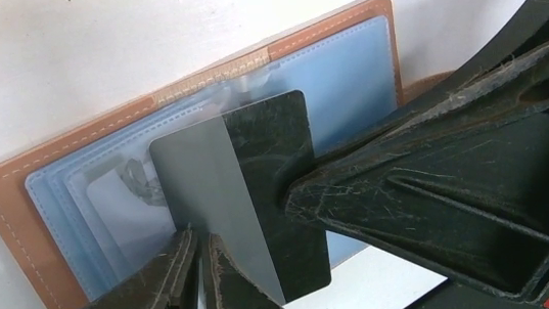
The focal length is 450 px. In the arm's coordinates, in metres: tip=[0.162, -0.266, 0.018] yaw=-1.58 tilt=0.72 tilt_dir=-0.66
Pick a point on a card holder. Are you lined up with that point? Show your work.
Card holder: pixel (51, 210)
Going straight down, the gripper lands at: (183, 226)
Offset right in the picture ≈ -0.044 m
Offset up in the picture ≈ 0.016 m
Picture right, in the arm's axes = (cos(yaw), sin(yaw)) = (cos(-1.58), sin(-1.58)) = (-0.009, -1.000)
Picture up, in the arm's axes = (-sin(yaw), cos(yaw)) = (1.000, -0.009)
Move = offset right · picture right + offset up · picture up = -0.044 · (-0.009, -1.000) + 0.016 · (1.000, -0.009) = (0.016, 0.044) m
New position = tip + move = (0.162, -0.266) + (0.016, 0.044) = (0.178, -0.222) m
Distance to move = √(0.016² + 0.044²) = 0.047 m
Lined up (within 0.02 m)? 0.047 ≥ 0.02, so no
